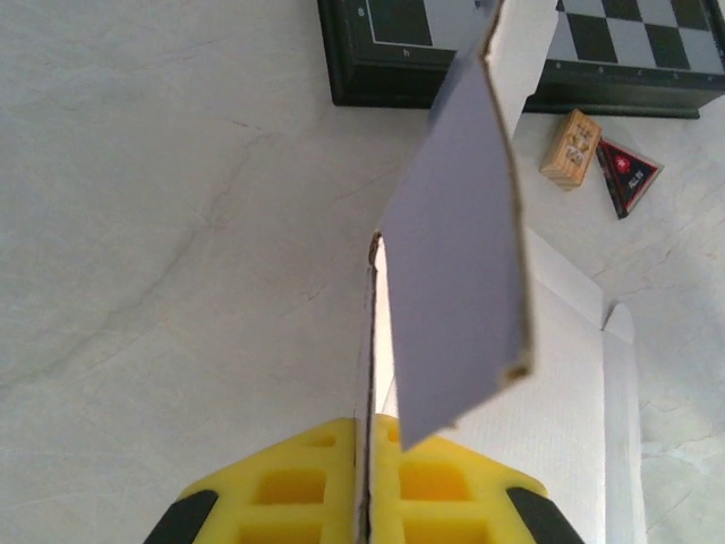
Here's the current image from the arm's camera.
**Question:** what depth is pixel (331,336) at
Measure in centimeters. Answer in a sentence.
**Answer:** Its depth is about 26.2 centimetres.

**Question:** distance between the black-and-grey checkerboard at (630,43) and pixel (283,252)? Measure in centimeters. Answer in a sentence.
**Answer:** It's about 31.3 centimetres.

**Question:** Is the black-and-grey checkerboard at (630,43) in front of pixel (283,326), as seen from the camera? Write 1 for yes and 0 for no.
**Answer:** 0

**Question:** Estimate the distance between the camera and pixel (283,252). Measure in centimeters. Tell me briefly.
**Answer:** Maybe 26.4 centimetres.

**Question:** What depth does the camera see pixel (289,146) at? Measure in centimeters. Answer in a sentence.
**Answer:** That's 27.9 centimetres.

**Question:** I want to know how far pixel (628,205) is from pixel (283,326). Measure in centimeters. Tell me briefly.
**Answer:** approx 28.7 centimetres

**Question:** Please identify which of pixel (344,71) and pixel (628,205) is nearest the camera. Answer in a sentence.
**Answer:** It's pixel (344,71).

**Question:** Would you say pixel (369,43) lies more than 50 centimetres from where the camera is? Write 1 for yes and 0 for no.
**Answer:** 0

